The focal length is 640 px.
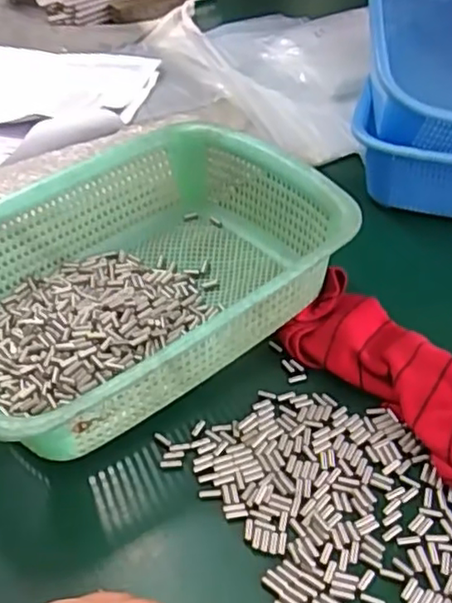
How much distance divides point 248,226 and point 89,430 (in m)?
0.246

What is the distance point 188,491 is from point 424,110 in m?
0.361

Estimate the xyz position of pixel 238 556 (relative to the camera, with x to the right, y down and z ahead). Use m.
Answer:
(0.007, 0.144, 0.354)

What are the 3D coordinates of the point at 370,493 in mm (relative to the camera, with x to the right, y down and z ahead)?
(87, 116, 377)

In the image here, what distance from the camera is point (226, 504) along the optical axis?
380mm

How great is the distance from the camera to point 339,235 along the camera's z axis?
438 millimetres

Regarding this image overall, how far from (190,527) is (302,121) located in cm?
52.9

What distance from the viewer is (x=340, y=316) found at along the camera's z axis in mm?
471

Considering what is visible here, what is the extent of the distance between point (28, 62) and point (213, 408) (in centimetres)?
62.9

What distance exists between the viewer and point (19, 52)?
89.7 centimetres

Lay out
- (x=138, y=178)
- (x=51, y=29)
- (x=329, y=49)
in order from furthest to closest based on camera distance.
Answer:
(x=51, y=29)
(x=329, y=49)
(x=138, y=178)

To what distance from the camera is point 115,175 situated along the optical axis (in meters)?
0.548

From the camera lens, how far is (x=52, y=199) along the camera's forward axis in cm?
52.1

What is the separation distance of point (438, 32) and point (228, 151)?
348 mm

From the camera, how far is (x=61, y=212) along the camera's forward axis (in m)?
0.530

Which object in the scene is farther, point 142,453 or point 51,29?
point 51,29

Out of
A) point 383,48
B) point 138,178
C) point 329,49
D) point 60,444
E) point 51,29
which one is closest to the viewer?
point 60,444

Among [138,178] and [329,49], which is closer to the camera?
[138,178]

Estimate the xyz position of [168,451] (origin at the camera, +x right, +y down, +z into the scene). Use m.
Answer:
(-0.037, 0.097, 0.411)

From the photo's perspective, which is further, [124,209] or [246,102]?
[246,102]

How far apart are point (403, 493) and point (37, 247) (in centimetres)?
33.7

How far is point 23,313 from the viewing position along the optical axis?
1.612 feet

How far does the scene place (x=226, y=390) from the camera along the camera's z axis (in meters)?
0.448
